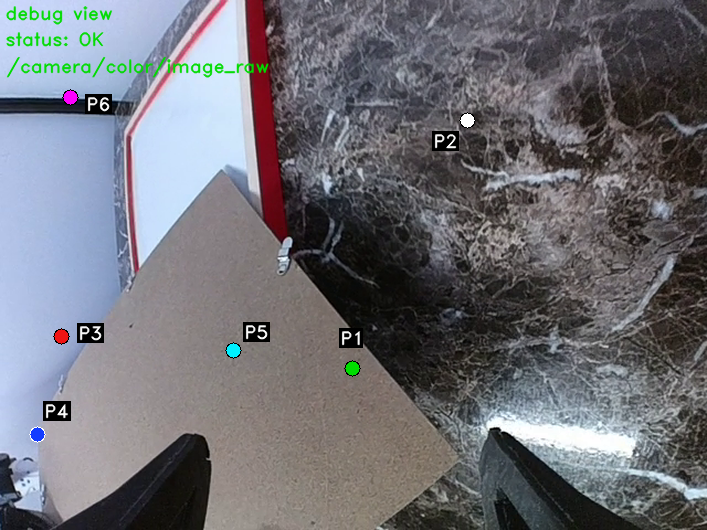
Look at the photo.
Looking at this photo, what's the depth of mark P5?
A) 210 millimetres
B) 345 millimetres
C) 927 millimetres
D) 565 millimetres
A
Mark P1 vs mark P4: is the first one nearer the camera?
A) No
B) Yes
B
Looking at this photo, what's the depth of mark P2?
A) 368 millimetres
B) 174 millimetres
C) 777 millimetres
B
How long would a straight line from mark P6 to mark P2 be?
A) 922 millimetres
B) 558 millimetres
A
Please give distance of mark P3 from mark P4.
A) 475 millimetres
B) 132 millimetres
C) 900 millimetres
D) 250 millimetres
D
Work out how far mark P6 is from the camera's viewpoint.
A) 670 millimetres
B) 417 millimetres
A
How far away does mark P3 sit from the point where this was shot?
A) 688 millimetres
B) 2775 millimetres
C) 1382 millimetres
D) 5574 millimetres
A
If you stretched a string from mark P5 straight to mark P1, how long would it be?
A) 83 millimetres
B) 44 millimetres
A
